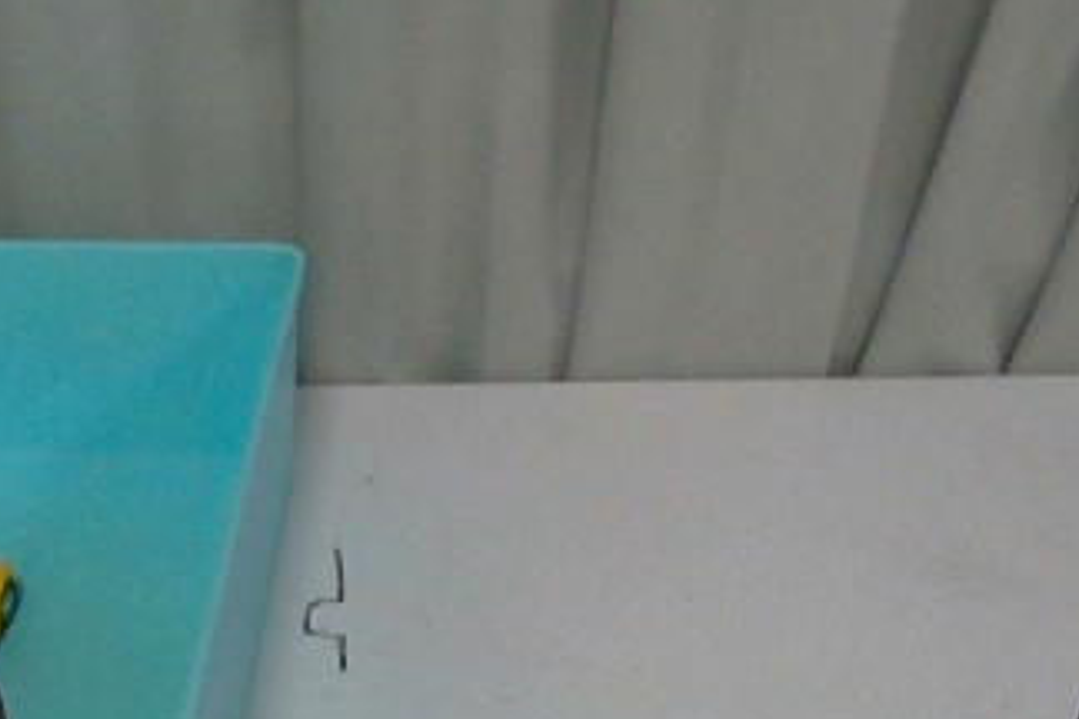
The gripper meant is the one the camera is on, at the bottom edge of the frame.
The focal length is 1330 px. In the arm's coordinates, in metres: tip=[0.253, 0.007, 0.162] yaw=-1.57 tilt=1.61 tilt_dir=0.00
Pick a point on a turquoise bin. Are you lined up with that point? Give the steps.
Turquoise bin: at (208, 687)
Going straight down, the gripper lands: below the picture
Offset right in the picture ≈ -0.053 m
Offset up in the picture ≈ 0.184 m
Picture right, in the arm's axes = (cos(yaw), sin(yaw)) = (cos(-1.57), sin(-1.57)) = (0.001, -1.000)
Picture up, in the arm's axes = (-sin(yaw), cos(yaw)) = (1.000, 0.001)
Move = offset right × picture right + offset up × picture up = -0.053 × (0.001, -1.000) + 0.184 × (1.000, 0.001) = (0.184, 0.053) m
Goal = tip + move = (0.253, 0.007) + (0.184, 0.053) = (0.437, 0.060) m
Length of the move = √(0.184² + 0.053²) = 0.191 m
Lined up (within 0.02 m)? 0.191 ≥ 0.02, so no
